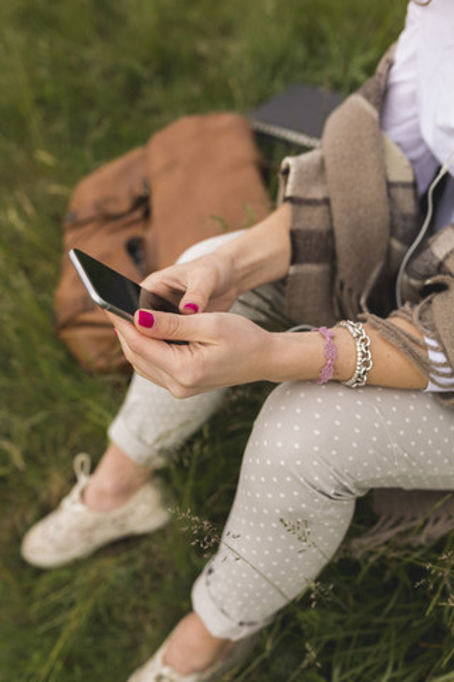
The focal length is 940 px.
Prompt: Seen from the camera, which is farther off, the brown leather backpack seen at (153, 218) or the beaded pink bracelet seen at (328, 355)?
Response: I think the brown leather backpack.

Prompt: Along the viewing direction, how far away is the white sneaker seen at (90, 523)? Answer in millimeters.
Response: Estimated at 1267 mm.

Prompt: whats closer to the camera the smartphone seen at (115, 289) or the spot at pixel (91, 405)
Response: The smartphone seen at (115, 289), I think.

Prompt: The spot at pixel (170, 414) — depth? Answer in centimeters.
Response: About 114.8 cm from the camera.

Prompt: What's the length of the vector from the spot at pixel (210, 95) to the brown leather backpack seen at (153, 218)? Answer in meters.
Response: The distance is about 0.411 m.

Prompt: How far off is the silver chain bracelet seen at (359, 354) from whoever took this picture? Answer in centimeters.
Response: 97.5 cm, roughly.

